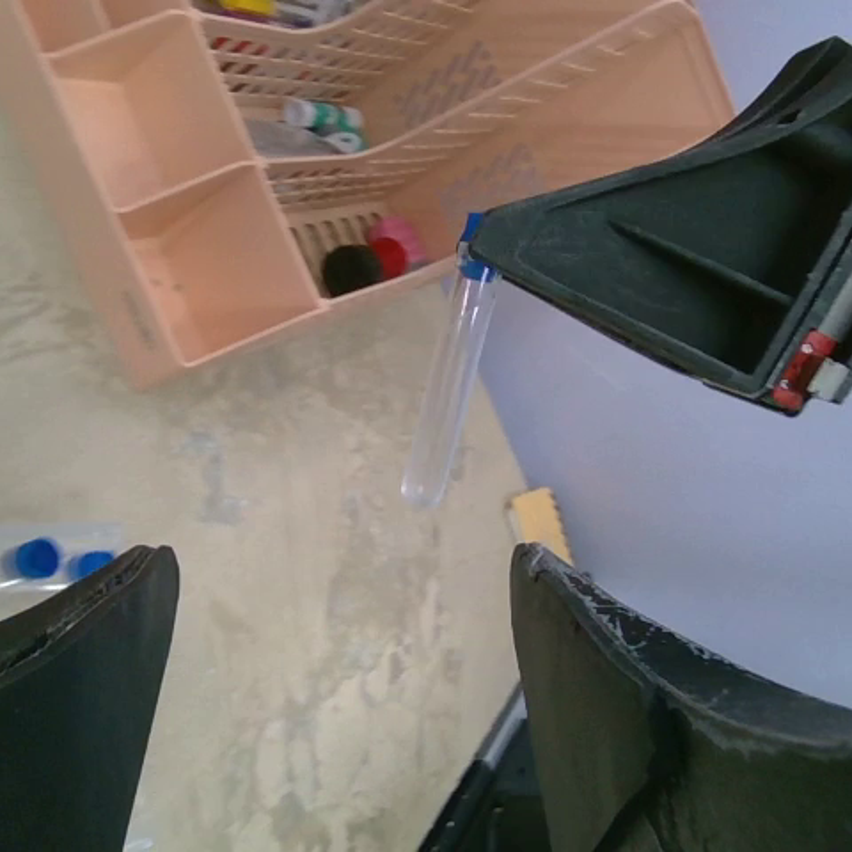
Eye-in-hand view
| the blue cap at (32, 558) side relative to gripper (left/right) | left |
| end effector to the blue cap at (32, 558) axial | 5.2 cm |
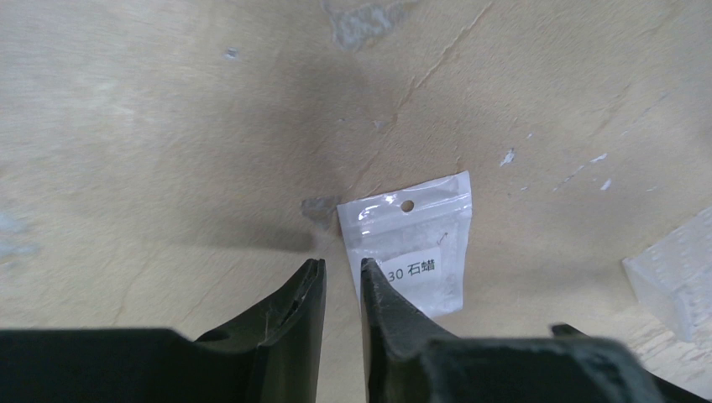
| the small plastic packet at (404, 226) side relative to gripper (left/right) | right |
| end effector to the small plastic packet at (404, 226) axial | 2.1 cm |
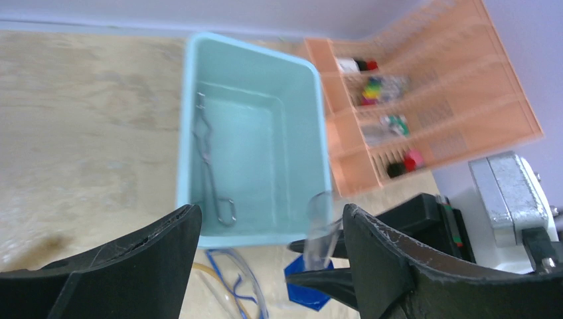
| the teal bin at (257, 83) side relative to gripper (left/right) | left |
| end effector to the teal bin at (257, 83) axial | 35.9 cm |
